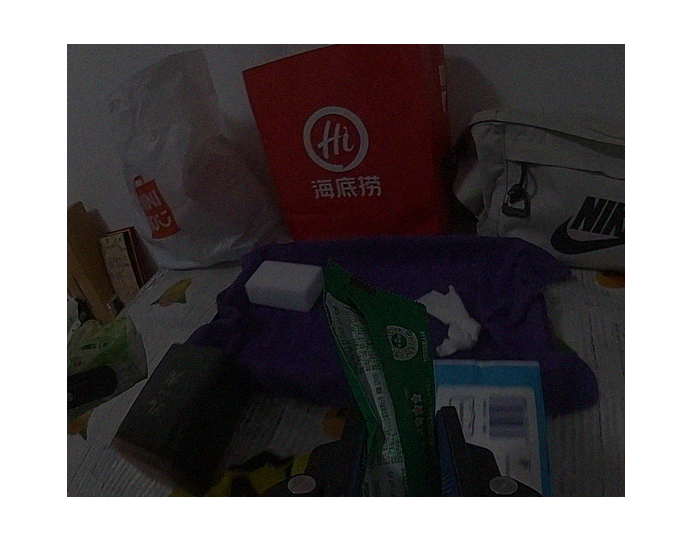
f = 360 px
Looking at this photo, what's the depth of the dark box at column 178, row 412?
24.7 cm
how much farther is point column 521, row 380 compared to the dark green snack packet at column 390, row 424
11.0 cm
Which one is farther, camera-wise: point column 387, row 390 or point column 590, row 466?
point column 590, row 466
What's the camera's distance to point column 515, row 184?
37.7 cm
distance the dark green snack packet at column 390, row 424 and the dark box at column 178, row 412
21.9 cm
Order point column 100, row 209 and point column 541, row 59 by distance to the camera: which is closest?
point column 541, row 59
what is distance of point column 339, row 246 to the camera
45.4 cm
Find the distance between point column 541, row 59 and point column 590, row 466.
48.3 cm
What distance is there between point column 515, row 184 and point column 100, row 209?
101.9 cm
